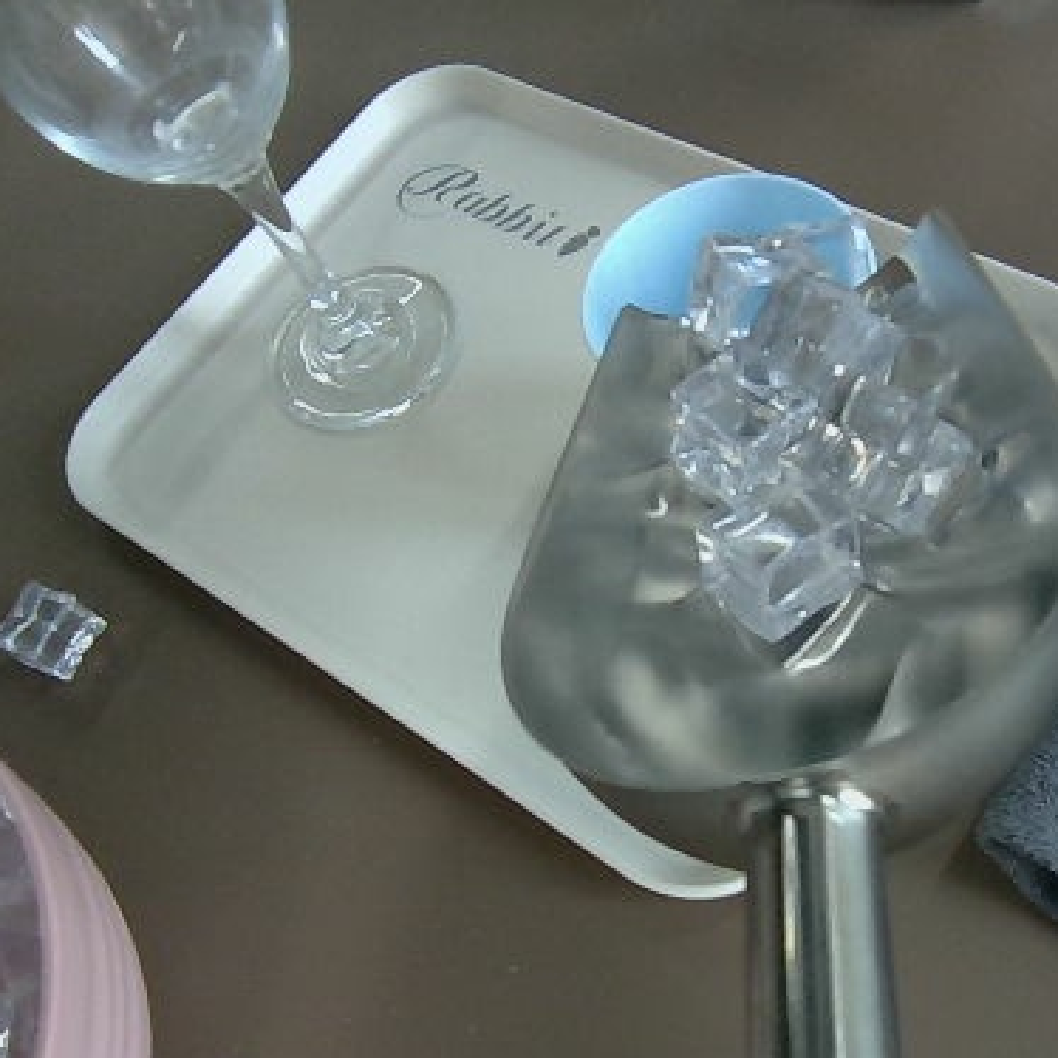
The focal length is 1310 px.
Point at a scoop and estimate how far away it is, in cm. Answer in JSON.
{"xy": [799, 756], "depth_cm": 13.6}
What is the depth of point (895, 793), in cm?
13.9
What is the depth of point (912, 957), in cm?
33.5
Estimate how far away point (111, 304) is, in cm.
50.2
